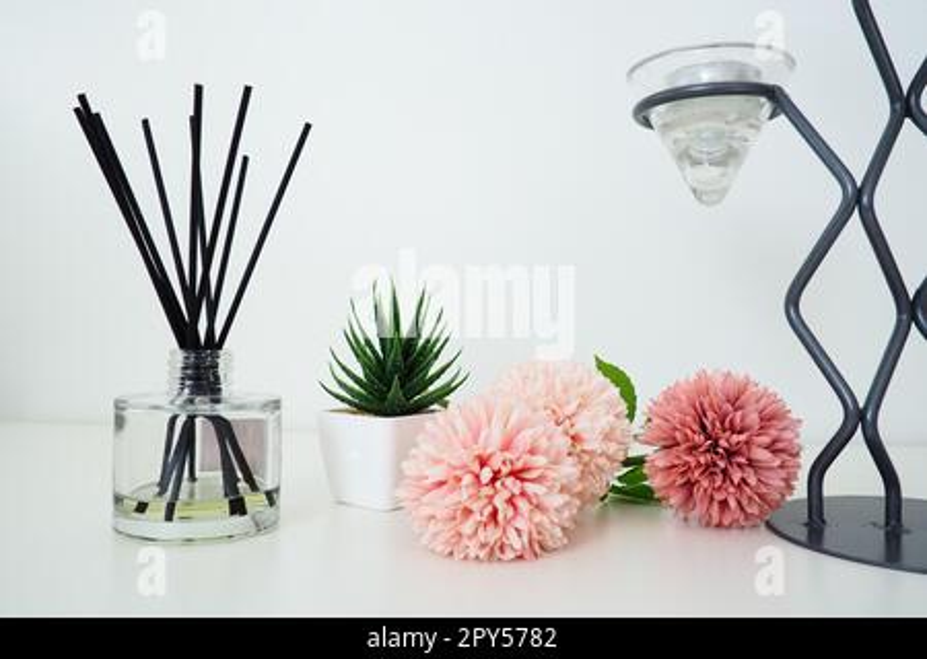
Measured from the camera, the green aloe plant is 20.8 inches away.
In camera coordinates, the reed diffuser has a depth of 18.2 inches.
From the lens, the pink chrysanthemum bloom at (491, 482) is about 16.6 inches away.
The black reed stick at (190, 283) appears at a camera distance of 18.7 inches.
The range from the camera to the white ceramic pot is 20.3 inches.
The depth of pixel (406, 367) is 21.1 inches.
